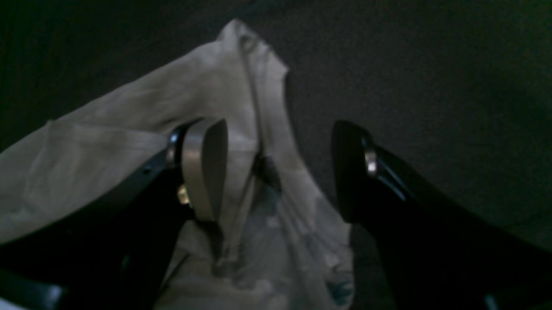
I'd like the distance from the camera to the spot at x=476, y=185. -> Close to 18.2 centimetres.
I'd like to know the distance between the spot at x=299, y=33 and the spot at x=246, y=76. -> They're about 5.9 centimetres apart.
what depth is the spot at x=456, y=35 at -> The depth is 18.1 centimetres.
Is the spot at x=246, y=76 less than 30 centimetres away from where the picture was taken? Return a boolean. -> true
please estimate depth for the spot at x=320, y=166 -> 18.8 centimetres.
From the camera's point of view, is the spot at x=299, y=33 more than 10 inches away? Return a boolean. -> false
